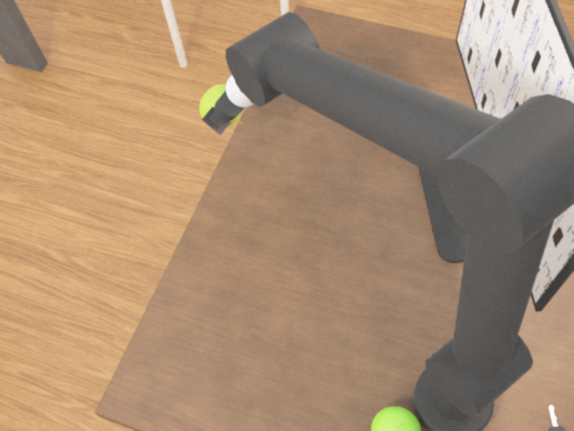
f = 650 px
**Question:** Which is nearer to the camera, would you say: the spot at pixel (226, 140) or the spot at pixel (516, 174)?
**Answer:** spot at pixel (516, 174)

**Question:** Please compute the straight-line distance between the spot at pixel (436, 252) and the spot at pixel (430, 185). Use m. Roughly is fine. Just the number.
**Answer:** 0.13

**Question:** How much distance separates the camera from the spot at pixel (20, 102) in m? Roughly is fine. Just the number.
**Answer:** 2.23

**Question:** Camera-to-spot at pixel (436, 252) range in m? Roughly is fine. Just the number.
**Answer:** 1.07

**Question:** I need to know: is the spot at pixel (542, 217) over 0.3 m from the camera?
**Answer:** yes

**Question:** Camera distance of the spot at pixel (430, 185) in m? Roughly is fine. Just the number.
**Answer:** 1.13

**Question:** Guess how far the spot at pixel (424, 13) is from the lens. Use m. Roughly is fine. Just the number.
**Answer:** 2.34

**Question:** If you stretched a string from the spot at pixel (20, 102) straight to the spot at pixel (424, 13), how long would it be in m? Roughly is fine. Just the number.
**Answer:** 1.47

